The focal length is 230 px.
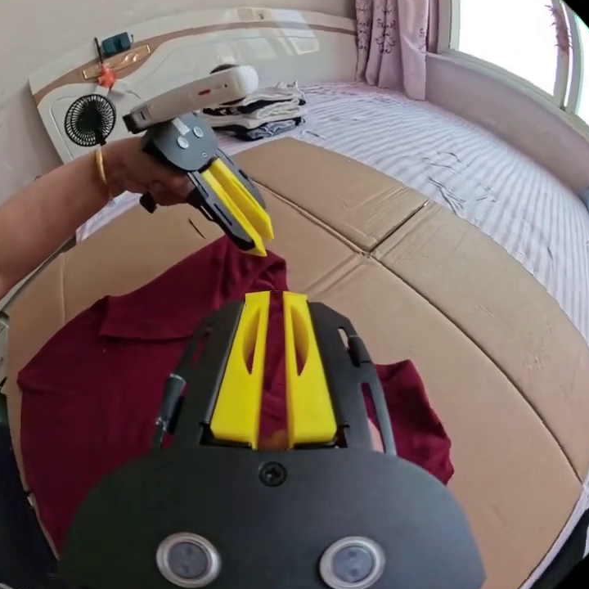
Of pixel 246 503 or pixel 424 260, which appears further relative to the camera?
pixel 424 260

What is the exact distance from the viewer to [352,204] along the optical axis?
1.584 ft

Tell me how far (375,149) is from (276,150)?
35.7cm

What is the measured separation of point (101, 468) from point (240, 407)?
13.50 inches

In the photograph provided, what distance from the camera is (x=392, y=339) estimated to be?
312 mm

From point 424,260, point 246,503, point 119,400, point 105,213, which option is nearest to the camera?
point 246,503

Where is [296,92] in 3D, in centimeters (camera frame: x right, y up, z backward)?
(3.0, 82.1, -72.7)

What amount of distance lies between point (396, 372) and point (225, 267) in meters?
0.305

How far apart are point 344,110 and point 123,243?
123.1cm

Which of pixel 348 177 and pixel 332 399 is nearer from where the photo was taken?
pixel 332 399

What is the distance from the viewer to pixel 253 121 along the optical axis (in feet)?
2.327

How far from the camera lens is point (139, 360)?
0.285 meters

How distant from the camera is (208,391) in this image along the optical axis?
6.7cm

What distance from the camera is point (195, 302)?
1.101ft

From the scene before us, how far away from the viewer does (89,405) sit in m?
0.236

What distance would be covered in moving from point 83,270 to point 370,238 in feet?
2.142

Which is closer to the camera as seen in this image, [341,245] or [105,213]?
[341,245]

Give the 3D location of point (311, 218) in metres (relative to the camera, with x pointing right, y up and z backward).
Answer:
(0.036, 0.154, -0.458)

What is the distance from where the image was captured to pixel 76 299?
0.355 metres

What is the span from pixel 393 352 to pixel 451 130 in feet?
4.616

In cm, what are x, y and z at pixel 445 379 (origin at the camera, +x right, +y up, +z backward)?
(21.4, -11.6, -27.5)

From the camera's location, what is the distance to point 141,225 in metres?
0.479

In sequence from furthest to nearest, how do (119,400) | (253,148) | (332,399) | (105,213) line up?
(253,148) → (105,213) → (119,400) → (332,399)
